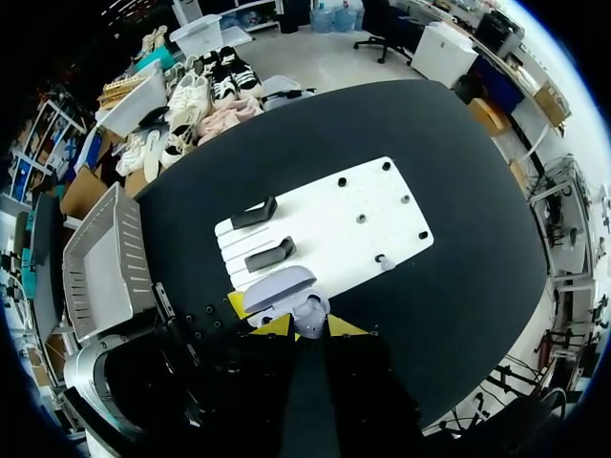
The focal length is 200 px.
Question: I need to know: is the open case seen at <278, 287> nearer the camera than the spot at <273, 187> is? Yes or no?
Answer: yes

Question: Could you check which is nearer to the camera, the spot at <334, 111> or the earbud seen at <307, 309>?
Answer: earbud seen at <307, 309>

Question: What's the depth of the spot at <167, 216> in this frame, in centimeters?
Answer: 30

Question: what depth is the spot at <287, 321> at
(in centimeters)
Answer: 11

Question: Okay, the spot at <458, 176> versus the spot at <323, 365>: which one's closer to the camera?
Answer: spot at <323, 365>

Question: Tell me the distance from the viewpoint to the spot at <211, 223>. (in centimeters)
Answer: 29

